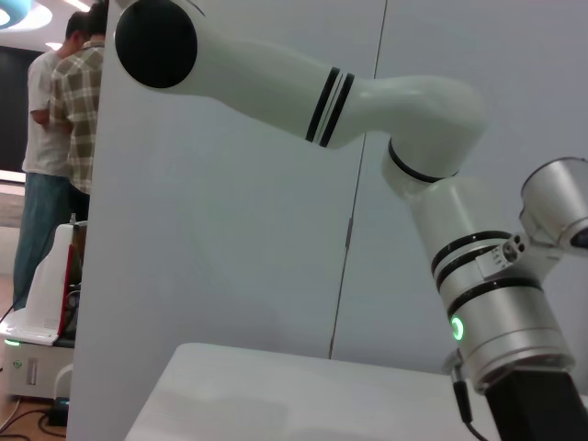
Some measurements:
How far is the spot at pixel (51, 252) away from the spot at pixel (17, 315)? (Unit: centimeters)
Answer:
27.5 cm
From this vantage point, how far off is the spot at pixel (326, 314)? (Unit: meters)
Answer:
0.823 m
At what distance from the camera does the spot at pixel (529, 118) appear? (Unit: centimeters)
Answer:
78.0 cm
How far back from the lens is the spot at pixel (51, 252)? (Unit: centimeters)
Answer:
201.5 cm
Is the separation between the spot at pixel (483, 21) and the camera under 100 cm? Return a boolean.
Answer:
True
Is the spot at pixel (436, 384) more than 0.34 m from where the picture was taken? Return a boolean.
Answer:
True
